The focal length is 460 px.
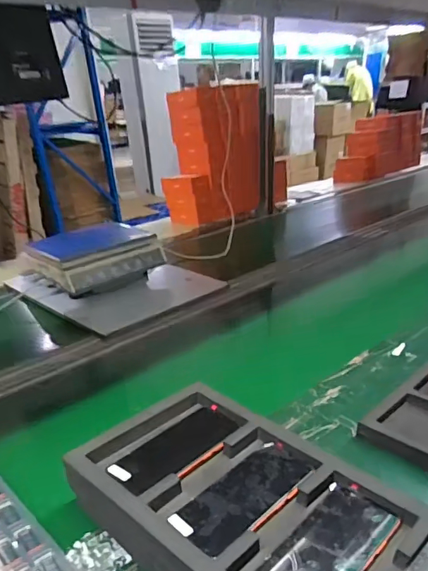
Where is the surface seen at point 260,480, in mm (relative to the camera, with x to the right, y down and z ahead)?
(53, 224, 485)

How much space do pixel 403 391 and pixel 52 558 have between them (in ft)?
1.91

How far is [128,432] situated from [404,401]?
0.45 meters

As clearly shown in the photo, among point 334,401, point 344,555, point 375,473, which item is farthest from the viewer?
point 334,401

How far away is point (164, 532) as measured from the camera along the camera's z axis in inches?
16.21

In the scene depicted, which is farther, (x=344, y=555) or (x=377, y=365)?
(x=377, y=365)

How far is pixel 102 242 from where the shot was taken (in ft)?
5.07

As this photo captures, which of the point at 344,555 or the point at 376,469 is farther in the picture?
the point at 376,469

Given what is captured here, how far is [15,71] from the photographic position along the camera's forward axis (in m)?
1.33

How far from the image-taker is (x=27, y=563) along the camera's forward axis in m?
0.46

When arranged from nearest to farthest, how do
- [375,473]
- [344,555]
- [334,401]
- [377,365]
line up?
1. [344,555]
2. [375,473]
3. [334,401]
4. [377,365]

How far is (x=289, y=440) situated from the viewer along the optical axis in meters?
0.53

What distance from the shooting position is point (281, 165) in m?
2.37

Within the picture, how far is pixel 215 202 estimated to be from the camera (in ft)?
6.88

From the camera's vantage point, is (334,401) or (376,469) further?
(334,401)

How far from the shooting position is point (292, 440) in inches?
21.07

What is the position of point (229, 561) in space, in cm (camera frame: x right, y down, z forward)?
(1.4, 25.4, 37.3)

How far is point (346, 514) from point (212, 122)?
5.964 ft

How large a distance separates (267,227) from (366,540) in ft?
5.29

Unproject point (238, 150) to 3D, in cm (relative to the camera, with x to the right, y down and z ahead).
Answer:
(10.6, -52.3, 216.7)

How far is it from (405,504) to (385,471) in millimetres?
199

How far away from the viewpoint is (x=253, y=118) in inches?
82.40

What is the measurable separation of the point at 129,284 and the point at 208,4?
0.77m
